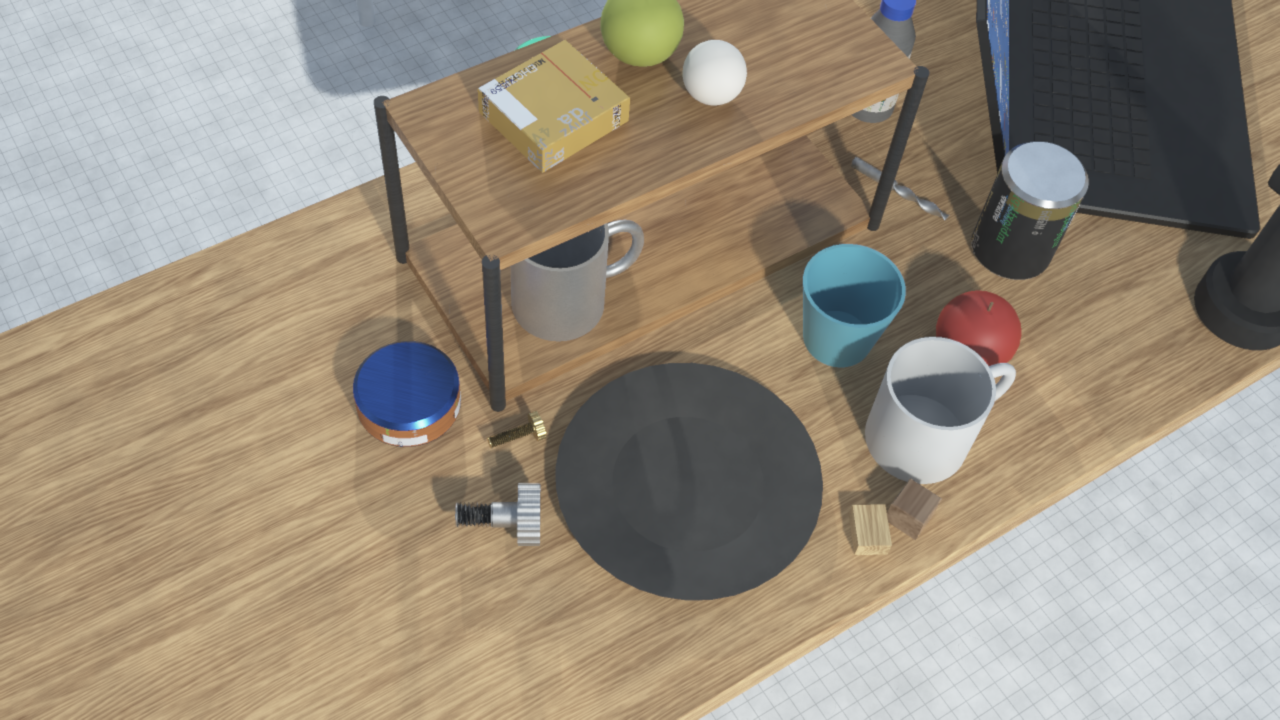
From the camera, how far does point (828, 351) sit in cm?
116.9

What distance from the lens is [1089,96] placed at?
1.367m

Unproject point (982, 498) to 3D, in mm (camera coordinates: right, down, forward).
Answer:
(278, 113, 1130)

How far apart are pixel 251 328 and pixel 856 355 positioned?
512 millimetres

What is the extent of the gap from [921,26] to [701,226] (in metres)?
0.368

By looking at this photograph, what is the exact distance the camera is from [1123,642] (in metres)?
1.857

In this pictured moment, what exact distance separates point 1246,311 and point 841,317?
1.148ft

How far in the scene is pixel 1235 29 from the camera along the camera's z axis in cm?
143.5

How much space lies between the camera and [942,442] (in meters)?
1.076

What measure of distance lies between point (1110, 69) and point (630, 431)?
642mm

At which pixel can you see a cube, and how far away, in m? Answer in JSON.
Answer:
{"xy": [913, 509], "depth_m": 1.087}

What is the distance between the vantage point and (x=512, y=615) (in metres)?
1.051

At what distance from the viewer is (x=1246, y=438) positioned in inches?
80.45

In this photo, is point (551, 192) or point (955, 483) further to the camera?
point (955, 483)

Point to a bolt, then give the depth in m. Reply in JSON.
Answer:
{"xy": [520, 431], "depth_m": 1.120}

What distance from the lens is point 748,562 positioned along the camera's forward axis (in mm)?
1074

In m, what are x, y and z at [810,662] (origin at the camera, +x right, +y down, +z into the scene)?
(0.223, 0.395, 1.815)

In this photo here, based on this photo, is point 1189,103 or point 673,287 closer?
point 673,287
